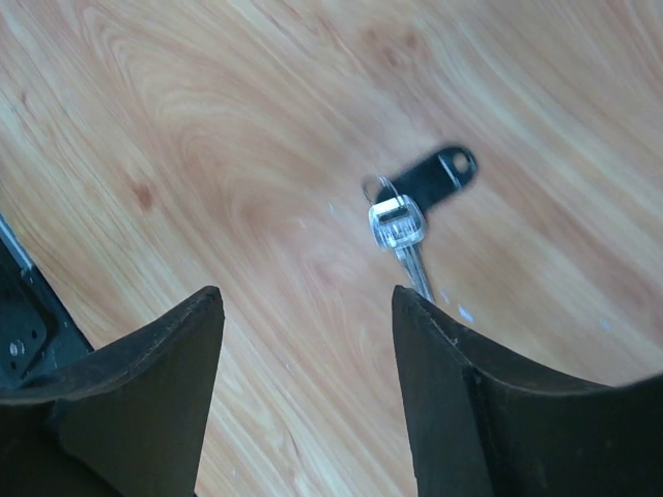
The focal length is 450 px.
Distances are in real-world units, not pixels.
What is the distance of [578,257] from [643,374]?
5.2 cm

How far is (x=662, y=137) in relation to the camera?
0.17 metres

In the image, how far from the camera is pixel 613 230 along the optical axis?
0.592 feet

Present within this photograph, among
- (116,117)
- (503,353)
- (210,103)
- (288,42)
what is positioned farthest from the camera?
(116,117)

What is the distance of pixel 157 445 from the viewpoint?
8.4 centimetres

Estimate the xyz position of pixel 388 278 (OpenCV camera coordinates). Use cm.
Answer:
(2.7, 1.4, 21.7)

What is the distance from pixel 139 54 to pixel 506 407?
27.7 cm

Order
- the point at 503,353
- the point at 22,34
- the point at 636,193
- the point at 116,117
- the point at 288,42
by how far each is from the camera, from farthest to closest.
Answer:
the point at 22,34, the point at 116,117, the point at 288,42, the point at 636,193, the point at 503,353

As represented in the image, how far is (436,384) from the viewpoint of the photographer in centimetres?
9.5

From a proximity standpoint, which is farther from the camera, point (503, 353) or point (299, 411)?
point (299, 411)

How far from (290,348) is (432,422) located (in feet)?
0.49

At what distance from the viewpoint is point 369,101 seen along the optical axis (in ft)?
0.69

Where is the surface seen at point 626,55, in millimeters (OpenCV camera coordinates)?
(111, -73, 172)

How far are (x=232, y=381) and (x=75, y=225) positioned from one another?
15.6 centimetres

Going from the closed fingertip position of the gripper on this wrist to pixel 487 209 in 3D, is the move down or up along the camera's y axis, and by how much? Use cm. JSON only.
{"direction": "up", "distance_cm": 3.4}

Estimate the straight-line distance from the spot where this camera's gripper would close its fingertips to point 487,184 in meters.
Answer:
0.10

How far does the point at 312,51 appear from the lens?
0.715ft

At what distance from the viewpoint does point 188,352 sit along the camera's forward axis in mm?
105

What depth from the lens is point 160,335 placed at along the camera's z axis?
99mm

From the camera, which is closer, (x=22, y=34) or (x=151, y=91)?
(x=151, y=91)

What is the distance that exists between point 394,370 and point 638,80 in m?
0.16

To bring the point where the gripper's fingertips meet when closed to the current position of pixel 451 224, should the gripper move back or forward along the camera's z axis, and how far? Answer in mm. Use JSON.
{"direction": "forward", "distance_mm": 54}

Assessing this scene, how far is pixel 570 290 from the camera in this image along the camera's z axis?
0.619ft

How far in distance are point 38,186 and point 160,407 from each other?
293mm

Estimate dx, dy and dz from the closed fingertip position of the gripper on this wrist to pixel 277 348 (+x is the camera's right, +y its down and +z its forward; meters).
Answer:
(-0.016, 0.038, 0.097)

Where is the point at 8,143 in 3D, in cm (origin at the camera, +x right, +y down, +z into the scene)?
(-24.0, -7.8, 31.4)

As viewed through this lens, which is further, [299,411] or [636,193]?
[299,411]
